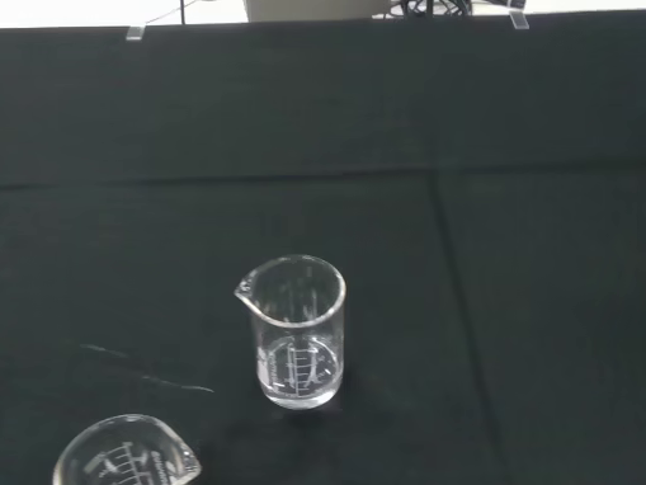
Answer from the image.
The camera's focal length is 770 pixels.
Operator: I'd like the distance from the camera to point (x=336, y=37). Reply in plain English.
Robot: Somewhere near 100.0 centimeters.
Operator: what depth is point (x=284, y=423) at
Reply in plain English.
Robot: About 56.5 centimeters from the camera.
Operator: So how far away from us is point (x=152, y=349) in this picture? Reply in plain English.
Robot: Point (x=152, y=349) sits about 62.0 centimeters away.
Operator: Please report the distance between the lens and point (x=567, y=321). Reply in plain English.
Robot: Somewhere near 63.0 centimeters.
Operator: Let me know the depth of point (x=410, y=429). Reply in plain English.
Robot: 55.9 centimeters, roughly.
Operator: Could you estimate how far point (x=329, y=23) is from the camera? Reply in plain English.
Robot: Somewhere near 102.7 centimeters.
